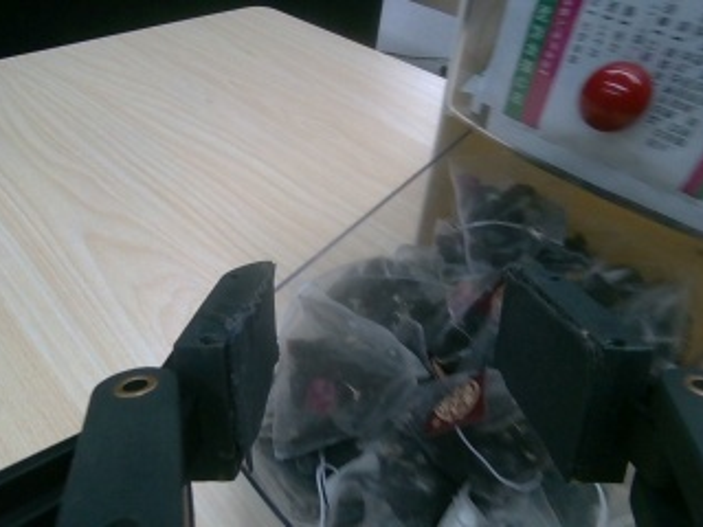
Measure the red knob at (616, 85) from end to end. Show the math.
True size: about 1.7 cm
Endpoints: (616, 62), (616, 130)
Size in pixels = 130 - 62 = 68 px
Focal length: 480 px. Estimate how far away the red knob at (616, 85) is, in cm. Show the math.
Depth = focal length * true size / size in pixels = 480 * 1.7 / 68 = 12.0 cm
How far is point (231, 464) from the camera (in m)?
0.073
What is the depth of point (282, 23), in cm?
54.3
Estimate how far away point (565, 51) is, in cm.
13.3
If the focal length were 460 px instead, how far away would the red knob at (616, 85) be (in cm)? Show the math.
Depth = focal length * true size / size in pixels = 460 * 1.7 / 68 = 11.5 cm
